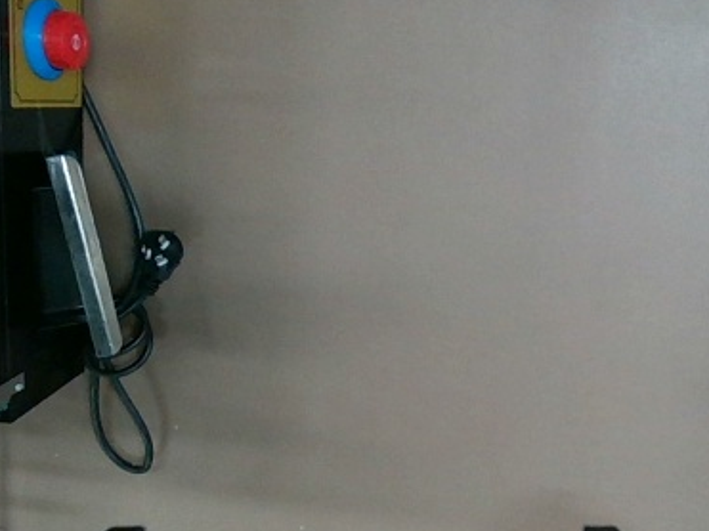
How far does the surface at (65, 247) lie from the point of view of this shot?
Approximately 566 millimetres.
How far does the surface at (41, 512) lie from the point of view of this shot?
Approximately 730 millimetres.
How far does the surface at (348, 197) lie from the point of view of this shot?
Approximately 613 millimetres.
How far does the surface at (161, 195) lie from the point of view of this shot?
Approximately 641 millimetres.
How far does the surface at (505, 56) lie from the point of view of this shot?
Approximately 569 millimetres.
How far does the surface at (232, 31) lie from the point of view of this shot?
Approximately 601 millimetres.
